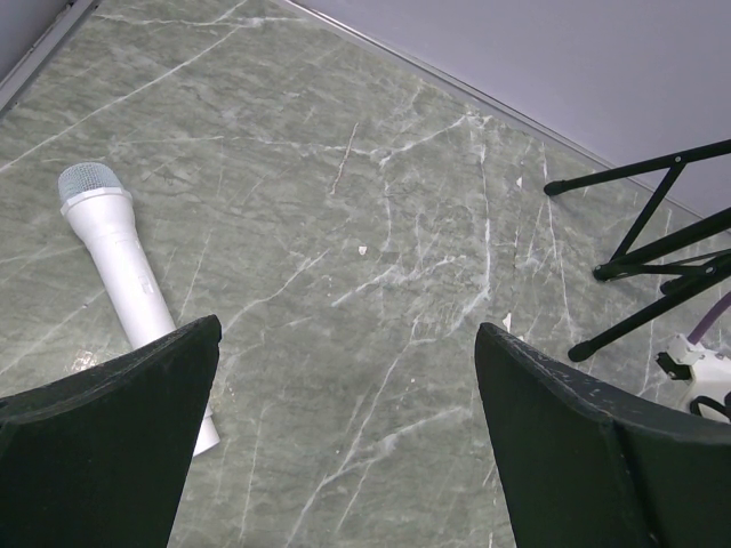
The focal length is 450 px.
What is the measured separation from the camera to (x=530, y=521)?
0.325ft

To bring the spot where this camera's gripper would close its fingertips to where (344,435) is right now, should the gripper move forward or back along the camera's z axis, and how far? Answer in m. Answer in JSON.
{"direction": "forward", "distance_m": 0.226}

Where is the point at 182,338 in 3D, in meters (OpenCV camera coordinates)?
(-0.050, 0.017, 0.122)

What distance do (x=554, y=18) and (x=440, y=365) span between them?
0.426m

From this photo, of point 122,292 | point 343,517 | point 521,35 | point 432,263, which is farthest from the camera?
point 521,35

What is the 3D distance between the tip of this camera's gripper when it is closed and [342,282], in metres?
0.278

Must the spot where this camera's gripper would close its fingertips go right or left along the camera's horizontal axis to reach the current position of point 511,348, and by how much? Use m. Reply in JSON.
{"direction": "right", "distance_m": 0.044}

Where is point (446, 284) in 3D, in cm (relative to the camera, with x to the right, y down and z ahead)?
(8.6, 0.8, 46.9)

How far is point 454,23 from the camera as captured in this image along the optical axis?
54.4 cm

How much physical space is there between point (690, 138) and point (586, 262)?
248 millimetres

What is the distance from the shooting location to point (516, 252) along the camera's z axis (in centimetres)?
52.4

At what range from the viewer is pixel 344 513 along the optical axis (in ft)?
1.160

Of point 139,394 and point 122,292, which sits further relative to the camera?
point 122,292

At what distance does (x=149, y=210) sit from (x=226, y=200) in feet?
0.219

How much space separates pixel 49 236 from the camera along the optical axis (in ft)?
1.138

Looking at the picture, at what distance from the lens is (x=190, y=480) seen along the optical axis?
32.3 centimetres

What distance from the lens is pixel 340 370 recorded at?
0.395 m

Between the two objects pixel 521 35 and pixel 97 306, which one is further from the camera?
pixel 521 35

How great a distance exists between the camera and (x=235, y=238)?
403mm

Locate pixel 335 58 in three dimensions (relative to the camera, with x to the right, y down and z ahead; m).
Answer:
(-0.034, -0.260, 0.530)

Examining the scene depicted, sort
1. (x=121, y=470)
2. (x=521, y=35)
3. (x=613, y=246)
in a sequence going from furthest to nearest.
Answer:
(x=613, y=246), (x=521, y=35), (x=121, y=470)

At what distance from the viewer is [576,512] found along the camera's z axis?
0.256 ft

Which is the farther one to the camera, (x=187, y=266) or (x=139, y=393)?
(x=187, y=266)

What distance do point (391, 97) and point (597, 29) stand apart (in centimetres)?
25.4

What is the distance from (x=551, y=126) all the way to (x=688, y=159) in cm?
23.0

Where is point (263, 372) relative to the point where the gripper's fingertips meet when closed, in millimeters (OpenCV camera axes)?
(-77, 62, 220)

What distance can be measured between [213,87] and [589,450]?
47.9 cm
